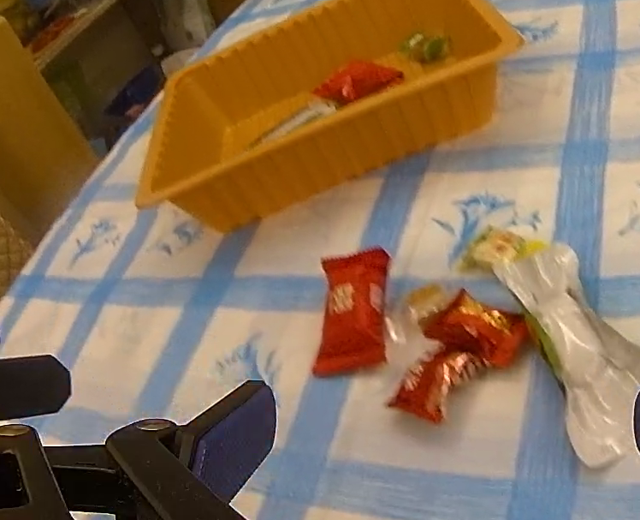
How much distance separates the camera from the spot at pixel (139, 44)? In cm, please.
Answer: Approximately 160.4cm
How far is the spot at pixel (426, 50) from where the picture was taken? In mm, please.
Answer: Approximately 505mm
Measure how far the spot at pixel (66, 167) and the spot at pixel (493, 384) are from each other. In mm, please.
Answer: Approximately 1056mm
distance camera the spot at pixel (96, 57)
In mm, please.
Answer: Approximately 1510mm
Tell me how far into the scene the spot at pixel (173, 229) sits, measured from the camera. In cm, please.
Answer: Approximately 50.7cm
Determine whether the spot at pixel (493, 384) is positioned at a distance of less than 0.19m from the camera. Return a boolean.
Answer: False
